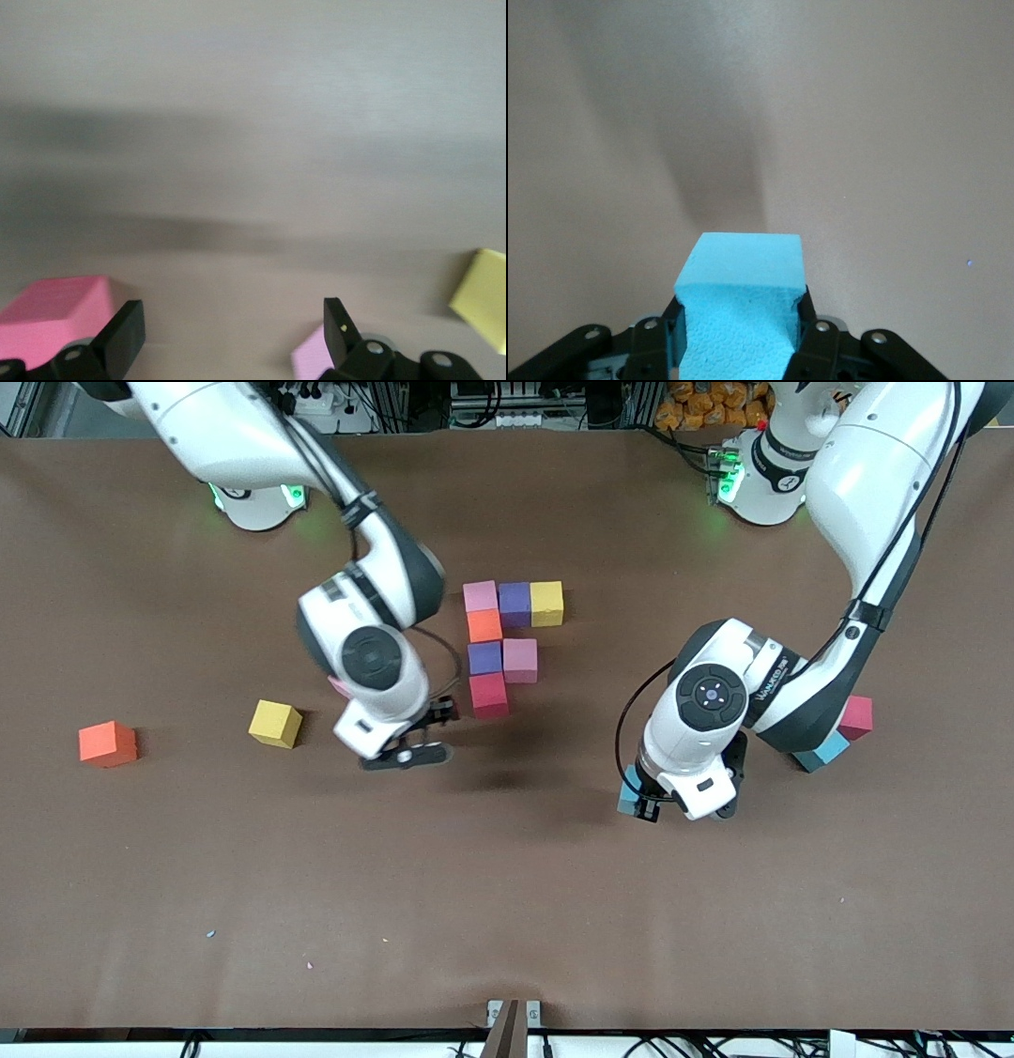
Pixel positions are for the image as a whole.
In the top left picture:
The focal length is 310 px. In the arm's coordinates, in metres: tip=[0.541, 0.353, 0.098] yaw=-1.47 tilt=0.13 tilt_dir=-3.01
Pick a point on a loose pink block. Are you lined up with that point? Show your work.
Loose pink block: pixel (312, 357)
Spot straight below the gripper: (240, 232)
Gap right in the picture ≈ 0.064 m
Gap up in the picture ≈ -0.117 m
Picture right, in the arm's axes = (cos(yaw), sin(yaw)) = (cos(-1.47), sin(-1.47)) = (0.101, -0.995)
Picture up, in the arm's axes = (-sin(yaw), cos(yaw)) = (0.995, 0.101)
Move = gap right × picture right + gap up × picture up = 0.064 × (0.101, -0.995) + (-0.117) × (0.995, 0.101) = (-0.110, -0.075) m
Goal = tip + move = (0.541, 0.353) + (-0.110, -0.075) = (0.431, 0.278) m
Length of the move = √((-0.110)² + (-0.075)²) = 0.133 m
Lined up (within 0.02 m)? 0.133 ≥ 0.02, so no
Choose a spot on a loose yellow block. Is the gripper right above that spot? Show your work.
Loose yellow block: pixel (484, 297)
Spot straight below the gripper: (240, 232)
Gap right in the picture ≈ 0.209 m
Gap up in the picture ≈ -0.057 m
Picture right, in the arm's axes = (cos(yaw), sin(yaw)) = (cos(-1.47), sin(-1.47)) = (0.101, -0.995)
Picture up, in the arm's axes = (-sin(yaw), cos(yaw)) = (0.995, 0.101)
Move = gap right × picture right + gap up × picture up = 0.209 × (0.101, -0.995) + (-0.057) × (0.995, 0.101) = (-0.036, -0.214) m
Goal = tip + move = (0.541, 0.353) + (-0.036, -0.214) = (0.505, 0.139) m
Length of the move = √((-0.036)² + (-0.214)²) = 0.217 m
Lined up (within 0.02 m)? 0.217 ≥ 0.02, so no
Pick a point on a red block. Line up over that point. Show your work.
Red block: pixel (51, 317)
Spot straight below the gripper: (240, 232)
Gap right in the picture ≈ -0.132 m
Gap up in the picture ≈ -0.039 m
Picture right, in the arm's axes = (cos(yaw), sin(yaw)) = (cos(-1.47), sin(-1.47)) = (0.101, -0.995)
Picture up, in the arm's axes = (-sin(yaw), cos(yaw)) = (0.995, 0.101)
Move = gap right × picture right + gap up × picture up = -0.132 × (0.101, -0.995) + (-0.039) × (0.995, 0.101) = (-0.052, 0.127) m
Goal = tip + move = (0.541, 0.353) + (-0.052, 0.127) = (0.489, 0.480) m
Length of the move = √((-0.052)² + 0.127²) = 0.137 m
Lined up before moving (within 0.02 m)? 0.137 ≥ 0.02, so no
